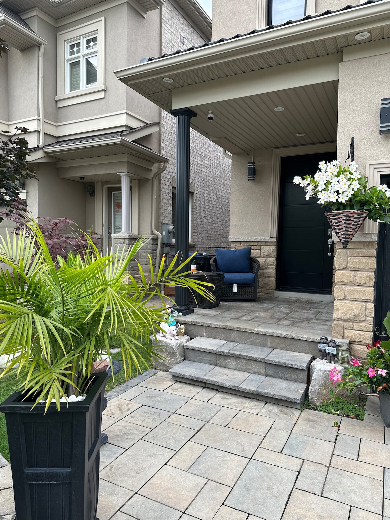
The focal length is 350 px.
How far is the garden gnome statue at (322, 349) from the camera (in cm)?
300.6
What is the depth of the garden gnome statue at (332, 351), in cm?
292.8
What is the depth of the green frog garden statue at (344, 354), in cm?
287.3
